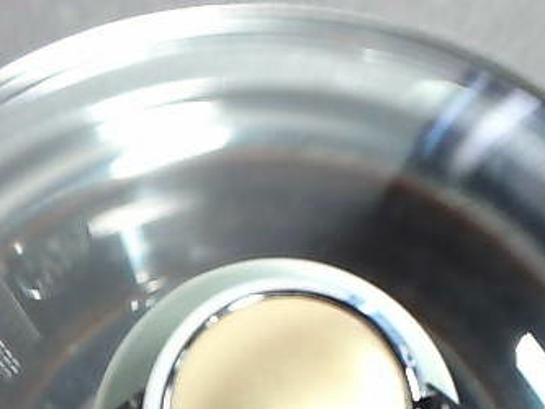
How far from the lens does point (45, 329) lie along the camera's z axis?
0.209m

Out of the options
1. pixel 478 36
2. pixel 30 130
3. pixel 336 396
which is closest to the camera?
pixel 336 396

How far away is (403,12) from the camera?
0.453 meters

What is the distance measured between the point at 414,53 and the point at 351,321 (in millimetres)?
110

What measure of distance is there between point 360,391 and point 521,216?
0.107 metres

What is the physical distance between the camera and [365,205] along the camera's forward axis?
0.208 metres

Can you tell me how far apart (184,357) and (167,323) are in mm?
30

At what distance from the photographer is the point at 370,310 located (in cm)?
11.2

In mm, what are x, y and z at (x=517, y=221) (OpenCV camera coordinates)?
(65, 5, 195)

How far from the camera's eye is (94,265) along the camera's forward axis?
0.682 feet

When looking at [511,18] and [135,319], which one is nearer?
[135,319]

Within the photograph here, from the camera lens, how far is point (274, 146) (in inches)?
8.13

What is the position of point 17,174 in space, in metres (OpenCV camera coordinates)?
(-0.066, -0.008, 0.195)

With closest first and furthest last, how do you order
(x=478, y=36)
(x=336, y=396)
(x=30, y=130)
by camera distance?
(x=336, y=396), (x=30, y=130), (x=478, y=36)

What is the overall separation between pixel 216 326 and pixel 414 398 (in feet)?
0.106

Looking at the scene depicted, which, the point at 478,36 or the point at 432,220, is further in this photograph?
the point at 478,36

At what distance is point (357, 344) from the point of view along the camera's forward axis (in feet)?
0.358

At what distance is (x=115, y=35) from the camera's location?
195 mm

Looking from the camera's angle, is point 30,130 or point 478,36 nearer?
point 30,130

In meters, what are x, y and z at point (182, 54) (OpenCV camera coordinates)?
(-0.023, -0.039, 0.198)

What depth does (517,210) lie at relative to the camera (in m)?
0.195

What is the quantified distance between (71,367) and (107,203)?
49 mm

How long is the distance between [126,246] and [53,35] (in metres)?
0.266
